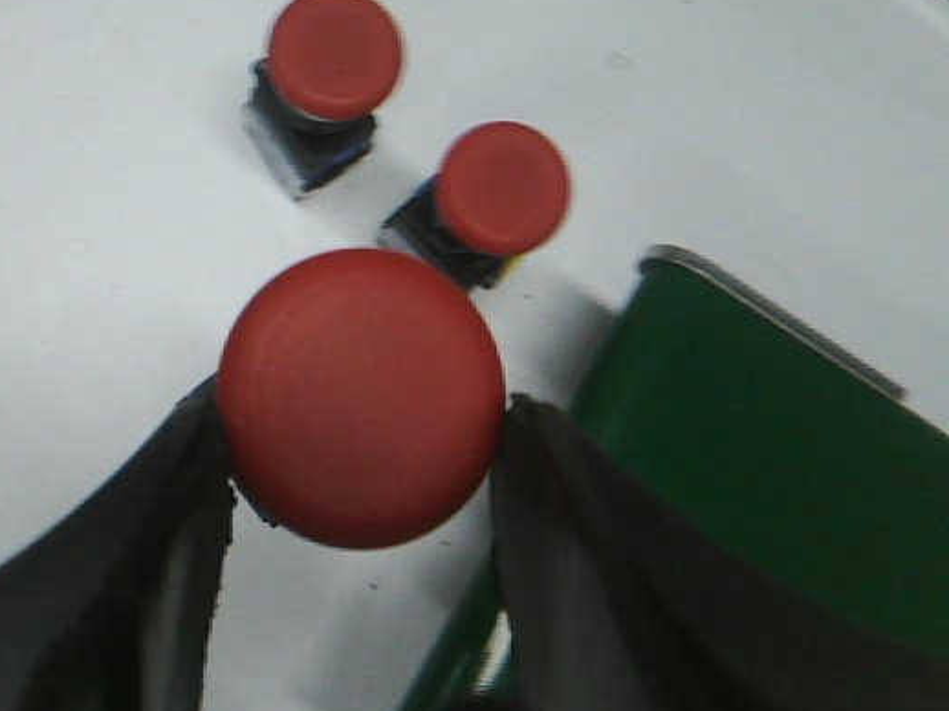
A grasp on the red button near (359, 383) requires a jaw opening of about 3.8 centimeters.
